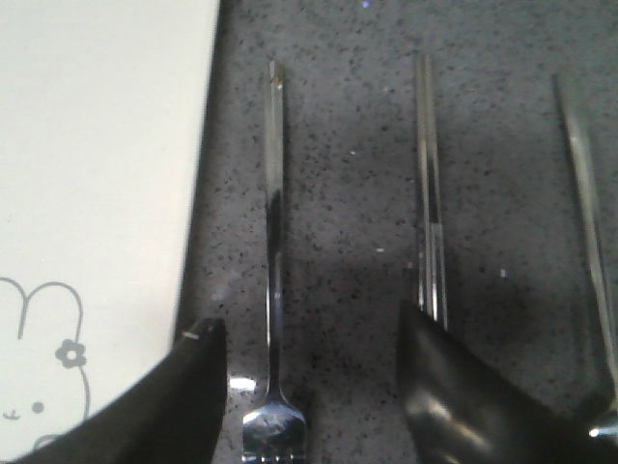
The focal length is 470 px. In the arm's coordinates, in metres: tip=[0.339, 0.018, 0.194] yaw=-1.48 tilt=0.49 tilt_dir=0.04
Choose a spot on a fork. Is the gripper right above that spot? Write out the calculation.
Fork: at (274, 250)
Spot straight below the gripper: (311, 323)
Error right in the picture: about -0.015 m
Error up in the picture: about 0.030 m
Picture right, in the arm's axes = (cos(yaw), sin(yaw)) = (cos(-1.48), sin(-1.48)) = (0.091, -0.996)
Picture up, in the arm's axes = (-sin(yaw), cos(yaw)) = (0.996, 0.091)
Move = error right * picture right + error up * picture up = -0.015 * (0.091, -0.996) + 0.030 * (0.996, 0.091) = (0.029, 0.018) m
Target = tip + move = (0.339, 0.018) + (0.029, 0.018) = (0.368, 0.036) m
Length of the move = sqrt(0.029^2 + 0.018^2) = 0.034 m
Lined up (within 0.02 m)? 0.034 >= 0.02, so no
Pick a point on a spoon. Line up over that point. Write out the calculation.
Spoon: at (587, 213)
Spot straight below the gripper: (311, 323)
Error right in the picture: about 0.120 m
Error up in the picture: about 0.044 m
Picture right, in the arm's axes = (cos(yaw), sin(yaw)) = (cos(-1.48), sin(-1.48)) = (0.091, -0.996)
Picture up, in the arm's axes = (-sin(yaw), cos(yaw)) = (0.996, 0.091)
Move = error right * picture right + error up * picture up = 0.120 * (0.091, -0.996) + 0.044 * (0.996, 0.091) = (0.055, -0.116) m
Target = tip + move = (0.339, 0.018) + (0.055, -0.116) = (0.394, -0.098) m
Length of the move = sqrt(0.055^2 + (-0.116)^2) = 0.128 m
Lined up before moving (within 0.02 m)? 0.128 >= 0.02, so no
